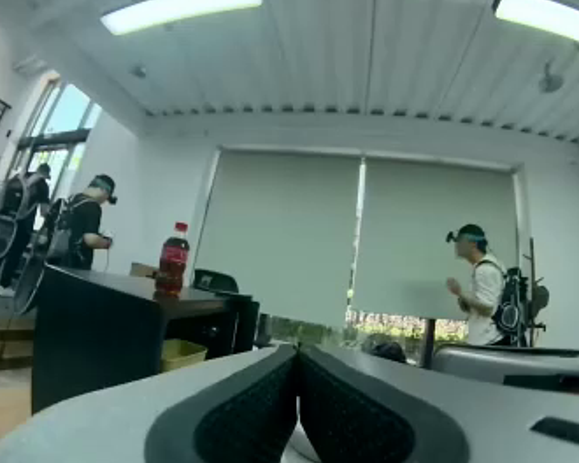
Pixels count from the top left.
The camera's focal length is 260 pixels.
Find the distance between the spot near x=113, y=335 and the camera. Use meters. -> roughly 0.42 m
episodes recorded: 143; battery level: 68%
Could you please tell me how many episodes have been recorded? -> So far, 143 episodes have been recorded.
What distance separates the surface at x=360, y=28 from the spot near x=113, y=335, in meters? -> roughly 2.17 m
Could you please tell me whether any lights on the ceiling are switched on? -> Yes, there are lights glowing on the ceiling.
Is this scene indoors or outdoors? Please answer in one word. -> Indoors
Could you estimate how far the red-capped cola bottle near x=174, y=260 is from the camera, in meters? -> roughly 0.54 m
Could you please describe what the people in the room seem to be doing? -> They seem to be working with or testing wearable equipment, as they are wearing headgear and backpacks.
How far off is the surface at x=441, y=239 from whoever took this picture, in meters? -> roughly 2.50 m
